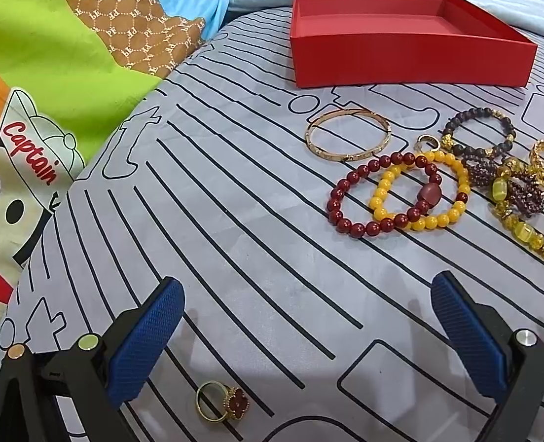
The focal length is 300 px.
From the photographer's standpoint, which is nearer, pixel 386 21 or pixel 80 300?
pixel 80 300

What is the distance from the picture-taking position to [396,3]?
34.0cm

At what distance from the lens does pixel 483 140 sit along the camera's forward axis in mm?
177

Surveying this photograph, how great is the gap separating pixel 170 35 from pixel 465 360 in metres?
0.473

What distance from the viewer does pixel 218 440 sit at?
0.346 feet

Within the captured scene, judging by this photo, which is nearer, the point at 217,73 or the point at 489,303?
the point at 489,303

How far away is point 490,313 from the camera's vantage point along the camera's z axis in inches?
2.90

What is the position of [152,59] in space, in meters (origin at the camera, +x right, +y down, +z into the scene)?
(-0.166, -0.207, 0.340)

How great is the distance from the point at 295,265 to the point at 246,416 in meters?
0.078

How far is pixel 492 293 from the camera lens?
0.118 meters

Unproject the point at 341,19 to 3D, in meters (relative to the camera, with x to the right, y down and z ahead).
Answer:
(0.092, -0.284, 0.352)

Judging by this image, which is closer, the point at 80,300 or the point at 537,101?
the point at 80,300

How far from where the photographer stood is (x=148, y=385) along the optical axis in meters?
0.124

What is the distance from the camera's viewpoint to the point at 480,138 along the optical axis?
179 mm

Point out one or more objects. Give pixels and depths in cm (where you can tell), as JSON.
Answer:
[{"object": "dark red bead bracelet", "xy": [354, 207]}, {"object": "empty red box", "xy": [409, 59], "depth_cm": 21.0}, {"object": "colourful cartoon monkey blanket", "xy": [9, 64]}, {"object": "red clover", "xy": [224, 402]}, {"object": "thin gold bangle", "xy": [347, 136]}, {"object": "yellow bead bracelet", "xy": [423, 190]}]

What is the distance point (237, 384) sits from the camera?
0.121m

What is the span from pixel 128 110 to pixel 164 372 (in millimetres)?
291

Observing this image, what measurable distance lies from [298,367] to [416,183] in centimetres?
12.5
